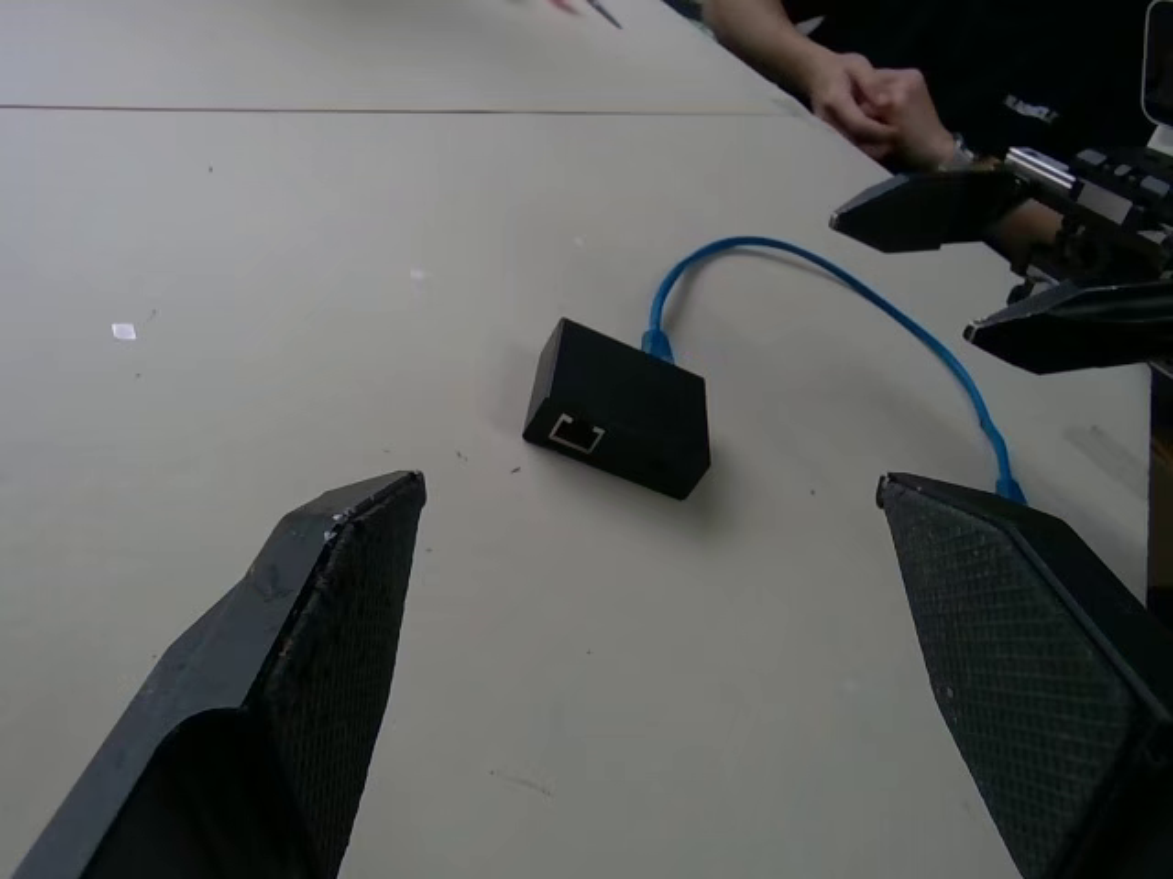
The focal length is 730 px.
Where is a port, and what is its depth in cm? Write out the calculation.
Pixel: (576, 434)
Edges: (555, 425), (598, 444)
Apparent size = √((598 - 555)² + (444 - 425)²) = 47 px
Real size ≈ 1.4 cm
Depth = focal length × real size / apparent size = 730 × 1.4 / 47 = 21.7 cm
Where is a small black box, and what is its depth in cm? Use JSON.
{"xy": [613, 407], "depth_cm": 21.5}
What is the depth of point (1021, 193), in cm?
24.1
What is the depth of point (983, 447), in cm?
34.3
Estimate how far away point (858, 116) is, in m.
0.69
